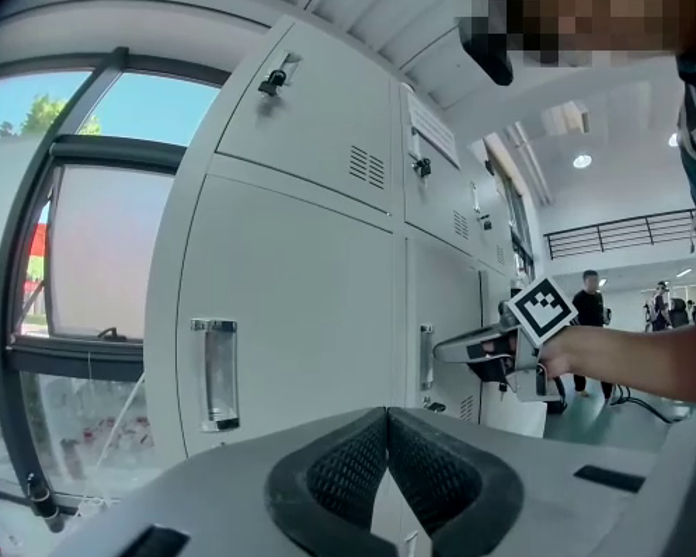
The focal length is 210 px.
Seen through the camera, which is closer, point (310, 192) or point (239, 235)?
point (239, 235)

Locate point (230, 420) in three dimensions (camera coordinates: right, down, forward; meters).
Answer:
(-0.123, 0.136, 0.175)

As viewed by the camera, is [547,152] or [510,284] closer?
[510,284]

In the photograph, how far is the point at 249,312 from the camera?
209mm

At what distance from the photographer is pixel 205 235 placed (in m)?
0.198

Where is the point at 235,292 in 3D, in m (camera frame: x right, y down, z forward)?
(-0.113, 0.012, 0.205)

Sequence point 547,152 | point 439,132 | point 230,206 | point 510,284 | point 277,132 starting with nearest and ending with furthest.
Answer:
point 230,206 < point 277,132 < point 439,132 < point 510,284 < point 547,152

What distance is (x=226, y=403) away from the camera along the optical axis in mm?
178

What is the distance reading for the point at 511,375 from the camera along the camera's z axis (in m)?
0.211

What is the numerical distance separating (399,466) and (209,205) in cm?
26.7

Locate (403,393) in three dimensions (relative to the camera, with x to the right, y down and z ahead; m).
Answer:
(0.084, 0.181, 0.295)

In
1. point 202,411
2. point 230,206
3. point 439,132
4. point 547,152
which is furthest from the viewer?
point 547,152

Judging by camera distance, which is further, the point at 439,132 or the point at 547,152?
the point at 547,152

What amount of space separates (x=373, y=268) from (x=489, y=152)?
508.6cm

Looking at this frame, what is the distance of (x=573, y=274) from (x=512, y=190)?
103.30 inches

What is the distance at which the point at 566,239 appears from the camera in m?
3.724

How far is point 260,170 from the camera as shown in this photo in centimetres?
23.9

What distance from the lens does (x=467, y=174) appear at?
58.0 centimetres

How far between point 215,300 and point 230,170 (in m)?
0.143

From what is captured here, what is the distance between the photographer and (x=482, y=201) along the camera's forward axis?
611mm

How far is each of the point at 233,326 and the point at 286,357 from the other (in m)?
0.064

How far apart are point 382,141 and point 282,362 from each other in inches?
15.90

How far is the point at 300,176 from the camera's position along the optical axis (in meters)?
0.267
